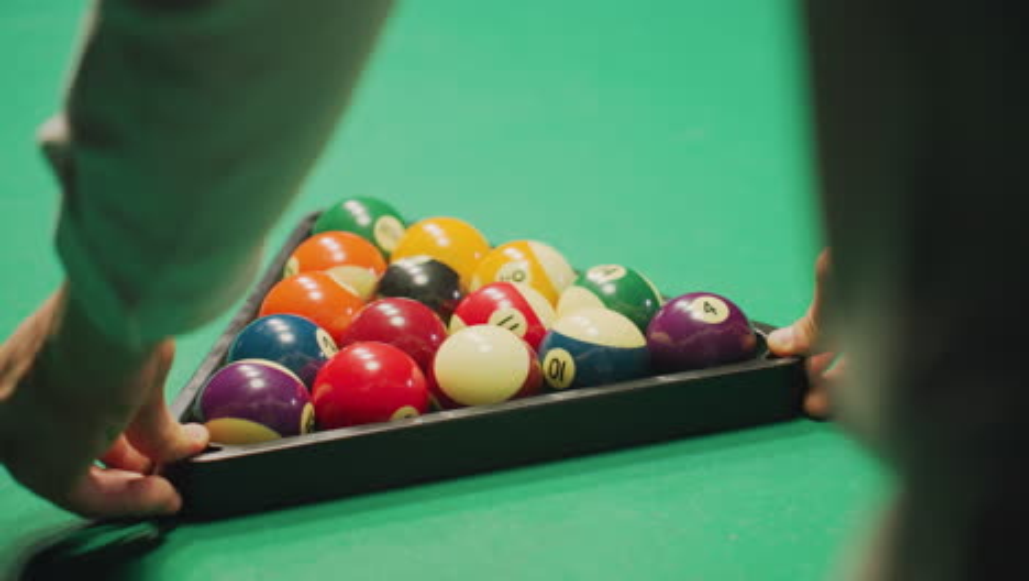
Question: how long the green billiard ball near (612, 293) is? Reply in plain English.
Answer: Around 0.052 m, longest side.

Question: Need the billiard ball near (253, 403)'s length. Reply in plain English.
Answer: I'd say 0.057 m.

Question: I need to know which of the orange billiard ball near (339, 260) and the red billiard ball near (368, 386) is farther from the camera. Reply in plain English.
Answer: The orange billiard ball is farther.

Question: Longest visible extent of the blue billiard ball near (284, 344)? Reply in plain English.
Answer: Around 0.052 m, longest side.

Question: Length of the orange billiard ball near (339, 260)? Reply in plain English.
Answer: Around 0.054 m, longest side.

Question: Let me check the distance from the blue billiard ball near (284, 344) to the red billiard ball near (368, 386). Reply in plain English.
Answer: My estimate is 0.066 m.

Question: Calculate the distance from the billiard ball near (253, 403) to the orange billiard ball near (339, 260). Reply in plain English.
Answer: Best guess: 0.189 m.

